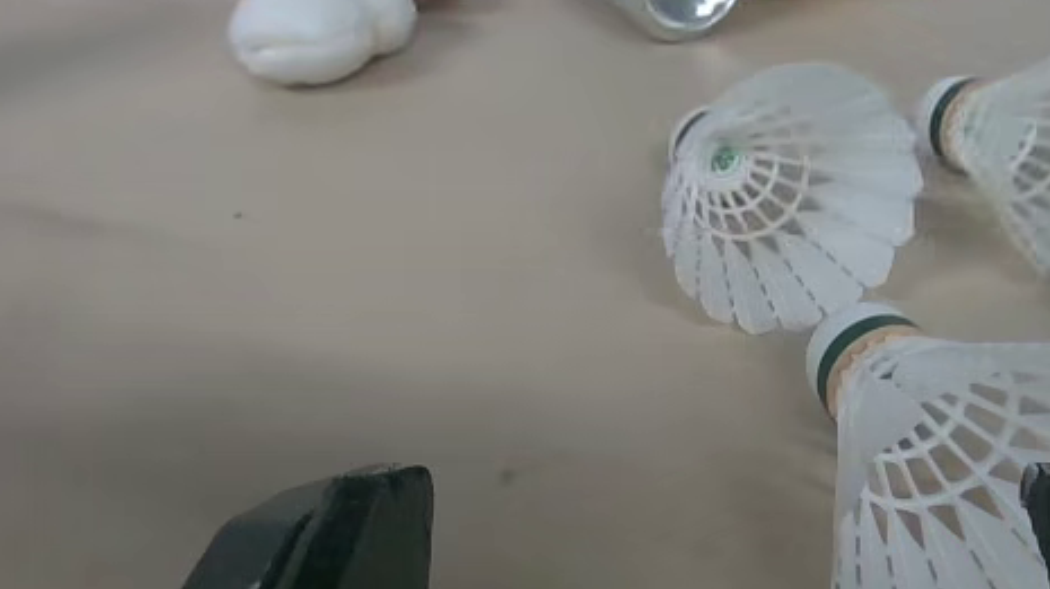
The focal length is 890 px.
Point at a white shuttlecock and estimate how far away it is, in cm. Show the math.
Position in the image: (791, 183)
Endpoints: (675, 262), (908, 128)
Span in the image = √((908 − 675)² + (262 − 128)²) = 269 px
True span ≈ 6.6 cm
Distance from the camera = focal length × true span ÷ span in the image = 890 × 6.6 ÷ 269 = 21.8 cm
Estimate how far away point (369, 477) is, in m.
0.083
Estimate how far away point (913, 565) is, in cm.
16.2
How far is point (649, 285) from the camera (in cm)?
23.5
